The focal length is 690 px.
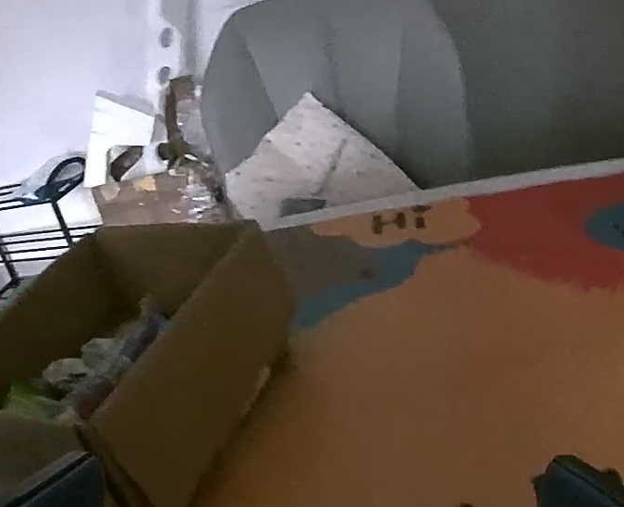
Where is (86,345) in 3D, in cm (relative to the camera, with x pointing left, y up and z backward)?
(16.7, -6.7, -49.0)

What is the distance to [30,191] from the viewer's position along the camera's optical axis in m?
2.01

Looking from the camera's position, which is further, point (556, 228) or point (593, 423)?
point (556, 228)

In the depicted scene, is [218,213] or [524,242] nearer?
[524,242]

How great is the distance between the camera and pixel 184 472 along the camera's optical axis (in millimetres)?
362

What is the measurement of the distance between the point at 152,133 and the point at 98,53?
408 mm

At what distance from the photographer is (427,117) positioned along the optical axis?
3.808 ft

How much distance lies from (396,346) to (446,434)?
0.10 meters

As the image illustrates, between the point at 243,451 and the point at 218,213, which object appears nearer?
the point at 243,451

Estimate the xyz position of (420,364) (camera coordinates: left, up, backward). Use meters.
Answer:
(-0.072, -0.073, -0.453)

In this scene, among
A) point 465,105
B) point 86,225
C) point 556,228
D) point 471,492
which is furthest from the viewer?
point 86,225

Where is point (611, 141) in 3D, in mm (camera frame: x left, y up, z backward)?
(-962, 371, -2068)

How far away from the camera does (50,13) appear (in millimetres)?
2061

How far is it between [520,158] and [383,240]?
1662mm

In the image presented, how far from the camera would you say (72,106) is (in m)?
2.20

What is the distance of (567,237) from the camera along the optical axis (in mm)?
547

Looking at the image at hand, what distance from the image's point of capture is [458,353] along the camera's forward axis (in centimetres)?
45.1

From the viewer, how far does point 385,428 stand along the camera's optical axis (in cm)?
40.7

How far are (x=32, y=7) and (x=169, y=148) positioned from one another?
0.72 meters

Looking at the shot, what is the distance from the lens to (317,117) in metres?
1.21

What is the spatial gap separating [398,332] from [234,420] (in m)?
0.14

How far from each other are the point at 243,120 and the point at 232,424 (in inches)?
35.05

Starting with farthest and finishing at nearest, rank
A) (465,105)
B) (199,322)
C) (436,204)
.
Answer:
(465,105) > (436,204) > (199,322)
